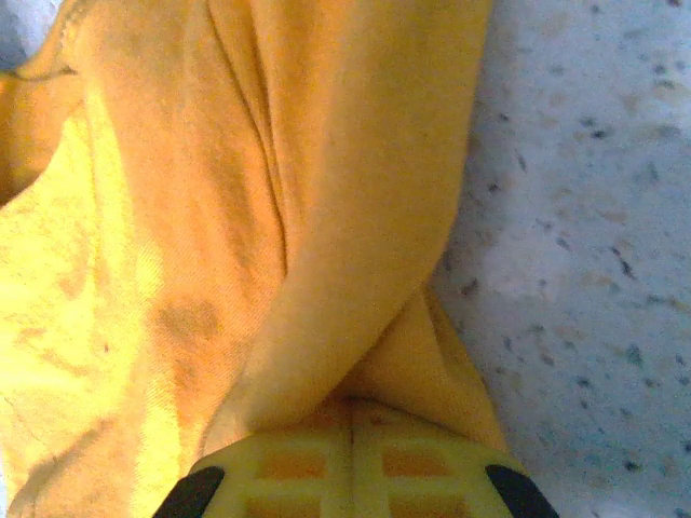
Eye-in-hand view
Input: What is the depth value of the spot at (319, 40) (meters)? No need to be exact. Just the number.
Output: 0.08
Input: the camera and the spot at (105, 305) more than 0.08m apart? Return a boolean.
Output: True
Input: Could you estimate how far the spot at (565, 128) is from the camera (meters)? No need to be exact. Just the number.
Output: 0.07
Input: which of the spot at (212, 56) and the spot at (268, 465) does the camera see from farther away
Output: spot at (212, 56)
Input: Estimate how far the spot at (565, 128) lies from the spot at (231, 323) in the physical scene. Answer in meters. No need to be exact. Just the number.
Output: 0.08
Input: Roughly how far is the spot at (268, 465) from the spot at (319, 40) in the actual scene (meters)? No need to be exact. Just the number.
Output: 0.08
Input: Estimate depth: the spot at (231, 323). Answer in meters. No need to be exact. Just the number.
Output: 0.10
Input: Could you tell me how far apart the spot at (212, 56) and the spot at (105, 305) really are (meters)? No need to be exact. Just the number.
Output: 0.08
